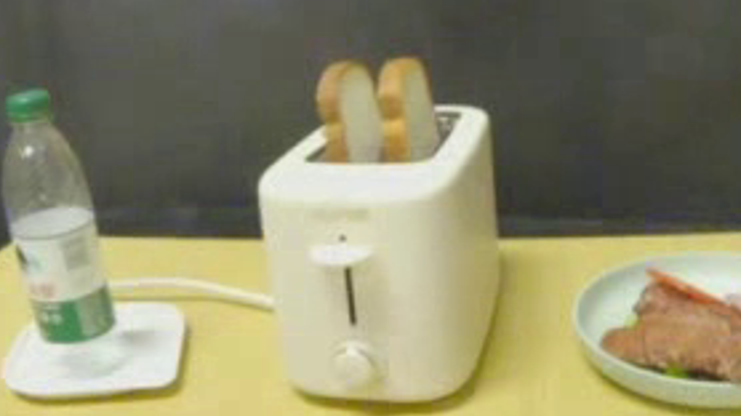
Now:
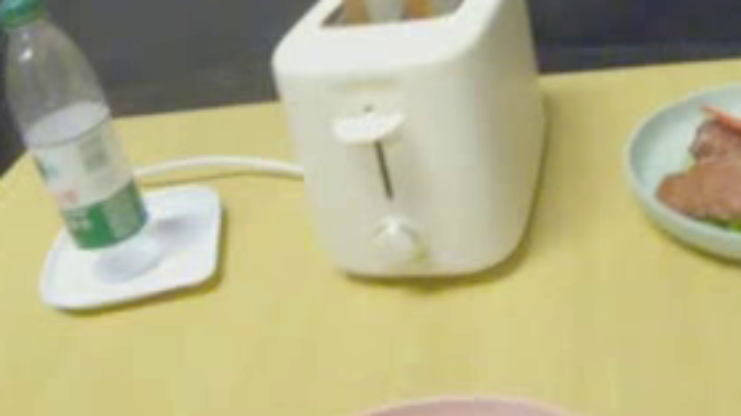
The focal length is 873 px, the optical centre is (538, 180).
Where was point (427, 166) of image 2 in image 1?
[392, 295]
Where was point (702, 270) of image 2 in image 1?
[637, 412]
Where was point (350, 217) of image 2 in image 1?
[313, 338]
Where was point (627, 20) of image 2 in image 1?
[584, 195]
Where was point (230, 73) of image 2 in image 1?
[197, 210]
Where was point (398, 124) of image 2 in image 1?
[369, 254]
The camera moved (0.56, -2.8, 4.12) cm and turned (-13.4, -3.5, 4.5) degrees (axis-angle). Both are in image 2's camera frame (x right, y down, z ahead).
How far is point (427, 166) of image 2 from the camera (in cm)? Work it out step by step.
Same point in image 1: (392, 295)
Lens distortion: too large to triangulate
Depth by eye ≈ 47.8 cm
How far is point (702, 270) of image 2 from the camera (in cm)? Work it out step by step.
Same point in image 1: (637, 412)
Lens distortion: too large to triangulate
Depth by eye ≈ 51.1 cm
